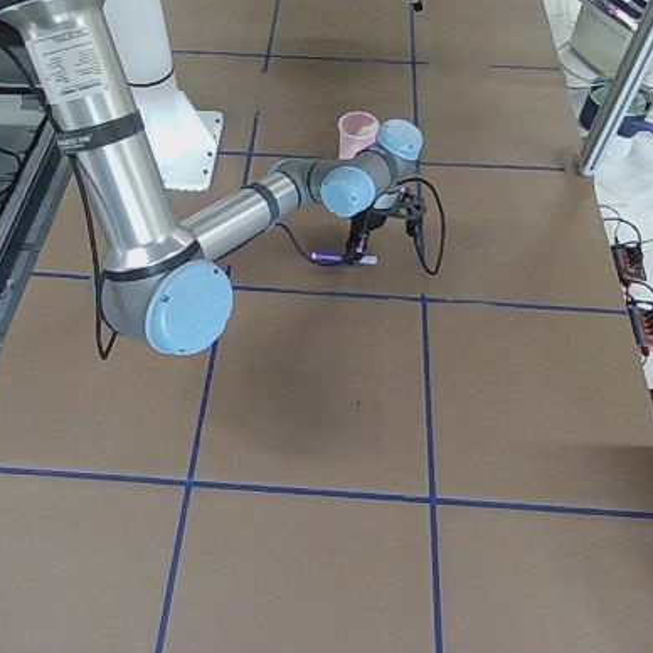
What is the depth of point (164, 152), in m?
1.431
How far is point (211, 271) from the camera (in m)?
0.732
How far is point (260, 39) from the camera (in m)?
1.767
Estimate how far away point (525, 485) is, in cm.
102.4
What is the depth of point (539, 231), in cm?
134.5
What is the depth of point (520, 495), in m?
1.012
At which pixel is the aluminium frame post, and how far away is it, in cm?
(652, 41), 115.4 cm
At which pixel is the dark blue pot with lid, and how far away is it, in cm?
(635, 122), 162.9 cm
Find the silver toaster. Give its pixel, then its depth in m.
(610, 14), 1.741 m
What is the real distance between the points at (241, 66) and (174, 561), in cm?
128.2
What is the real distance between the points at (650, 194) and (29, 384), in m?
1.490
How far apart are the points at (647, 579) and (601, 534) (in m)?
0.083
